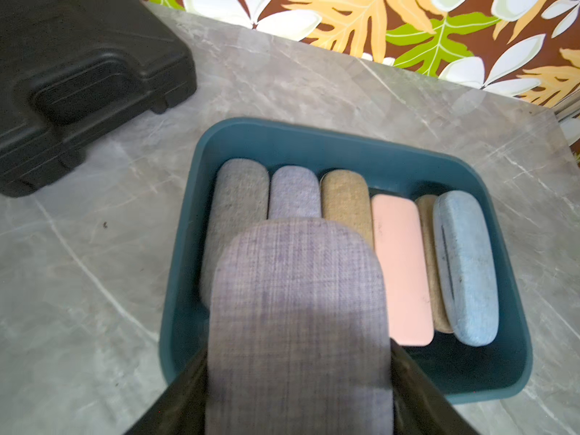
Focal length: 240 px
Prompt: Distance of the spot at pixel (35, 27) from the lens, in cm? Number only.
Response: 25.1

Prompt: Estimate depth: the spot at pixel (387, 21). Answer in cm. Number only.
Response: 41.7

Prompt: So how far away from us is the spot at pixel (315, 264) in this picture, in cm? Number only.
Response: 8.1

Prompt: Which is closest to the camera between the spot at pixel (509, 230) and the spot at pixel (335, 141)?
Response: spot at pixel (335, 141)

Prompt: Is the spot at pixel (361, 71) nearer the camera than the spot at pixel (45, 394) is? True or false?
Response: False.

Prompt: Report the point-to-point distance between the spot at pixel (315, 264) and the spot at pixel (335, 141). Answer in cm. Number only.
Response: 22.9

